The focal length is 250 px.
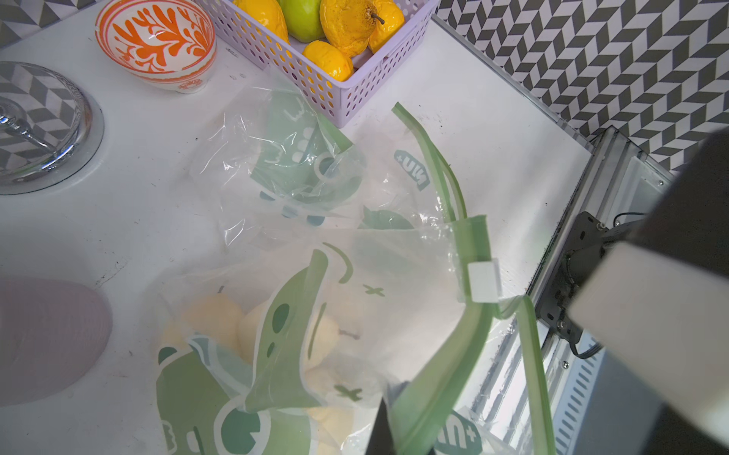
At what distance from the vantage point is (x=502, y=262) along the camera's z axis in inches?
14.71

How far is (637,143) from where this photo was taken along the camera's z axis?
0.49m

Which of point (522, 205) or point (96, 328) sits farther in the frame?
point (522, 205)

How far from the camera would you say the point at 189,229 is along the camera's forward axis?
0.30 metres

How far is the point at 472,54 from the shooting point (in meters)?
0.47

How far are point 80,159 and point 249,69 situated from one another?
21.9 centimetres

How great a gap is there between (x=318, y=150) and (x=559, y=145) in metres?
0.42

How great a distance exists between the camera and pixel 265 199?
317 millimetres

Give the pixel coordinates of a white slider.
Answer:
(483, 281)

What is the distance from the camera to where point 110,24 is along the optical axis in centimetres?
28.1

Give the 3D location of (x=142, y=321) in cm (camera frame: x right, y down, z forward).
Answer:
(-25.4, 7.7, 26.7)

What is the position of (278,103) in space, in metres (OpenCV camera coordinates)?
(-0.134, -0.166, 0.323)

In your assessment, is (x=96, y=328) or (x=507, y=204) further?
(x=507, y=204)

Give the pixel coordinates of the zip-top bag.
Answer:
(395, 256)

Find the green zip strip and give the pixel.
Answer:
(470, 237)

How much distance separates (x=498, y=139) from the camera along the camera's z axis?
1.413ft

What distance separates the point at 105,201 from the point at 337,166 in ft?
0.86

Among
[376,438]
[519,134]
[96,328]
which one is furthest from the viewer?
[519,134]

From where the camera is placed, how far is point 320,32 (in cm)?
35.6

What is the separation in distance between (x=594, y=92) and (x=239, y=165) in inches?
24.03
